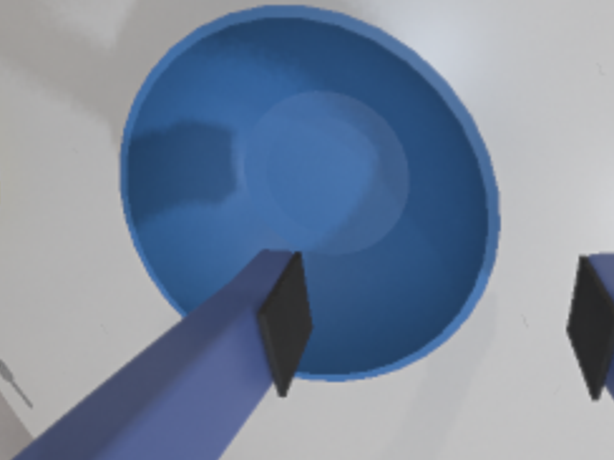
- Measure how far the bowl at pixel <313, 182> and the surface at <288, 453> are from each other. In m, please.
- 0.168 m
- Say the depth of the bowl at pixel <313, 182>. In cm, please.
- 15.2 cm
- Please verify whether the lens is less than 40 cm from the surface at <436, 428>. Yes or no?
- yes
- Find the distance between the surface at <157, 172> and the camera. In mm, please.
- 138 mm
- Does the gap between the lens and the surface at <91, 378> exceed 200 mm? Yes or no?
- yes
